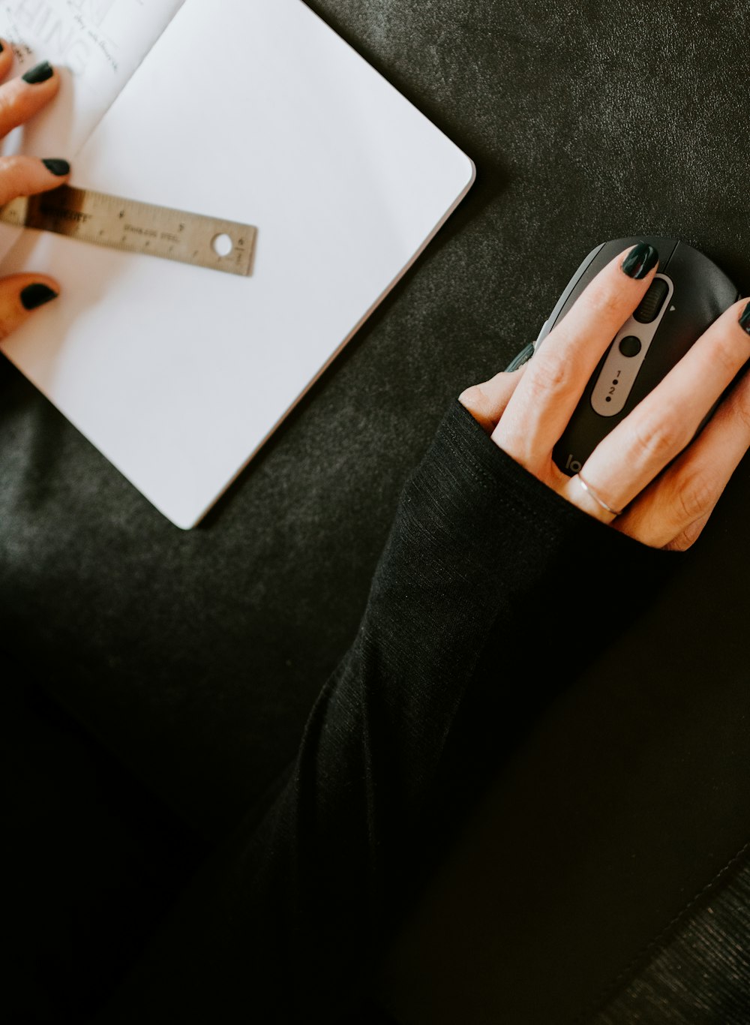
The distance from the camera to the wireless computer mouse @ <638, 338> comes out to 0.308 meters.
The span of the wireless computer mouse @ <638, 338> from edge to edge is 0.070 meters.
